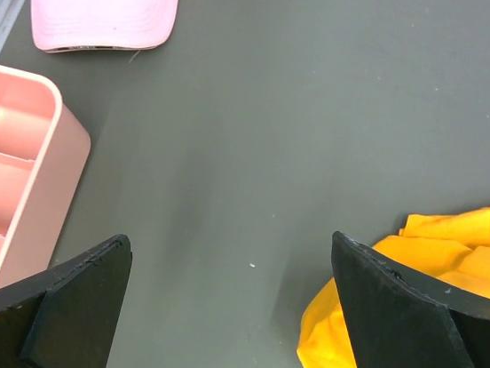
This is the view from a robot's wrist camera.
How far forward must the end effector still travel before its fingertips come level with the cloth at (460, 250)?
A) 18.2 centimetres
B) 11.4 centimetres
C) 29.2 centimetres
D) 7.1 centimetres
D
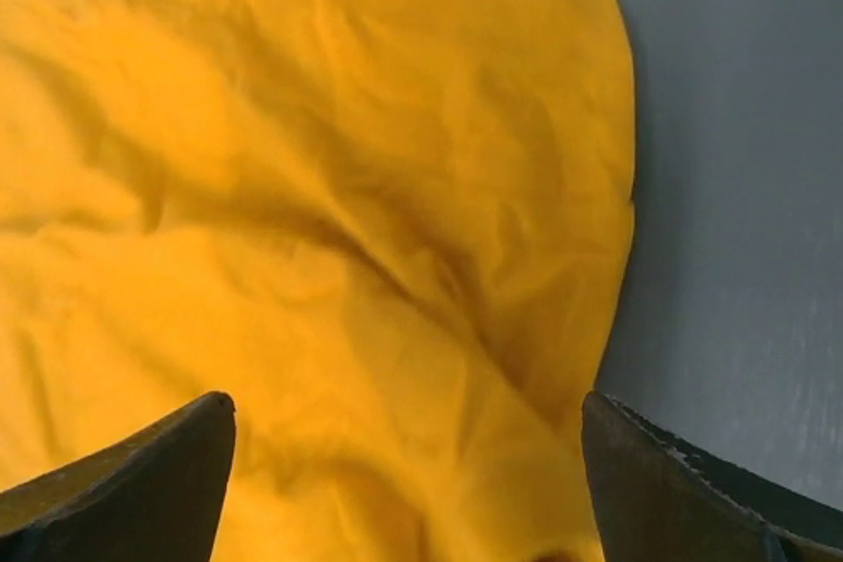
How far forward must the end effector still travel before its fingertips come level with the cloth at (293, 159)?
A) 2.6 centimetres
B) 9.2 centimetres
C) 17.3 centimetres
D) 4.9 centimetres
B
